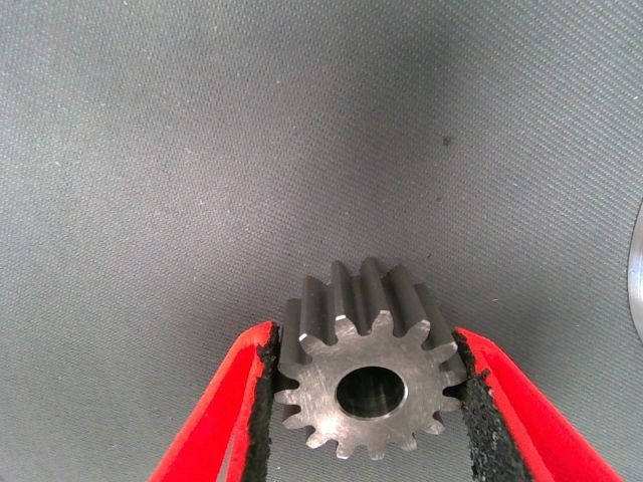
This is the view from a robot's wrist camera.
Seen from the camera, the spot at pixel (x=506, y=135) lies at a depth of 84 millimetres.
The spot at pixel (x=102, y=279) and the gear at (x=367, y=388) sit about 69 millimetres from each other.
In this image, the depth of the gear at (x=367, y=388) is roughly 90 millimetres.
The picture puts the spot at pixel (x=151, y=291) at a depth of 97 millimetres.
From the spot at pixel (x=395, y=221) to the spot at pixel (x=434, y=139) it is 20 millimetres.
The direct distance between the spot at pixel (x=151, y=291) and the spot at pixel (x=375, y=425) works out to 62 millimetres.
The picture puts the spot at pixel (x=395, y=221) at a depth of 92 millimetres.
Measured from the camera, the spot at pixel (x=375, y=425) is 85 millimetres away.
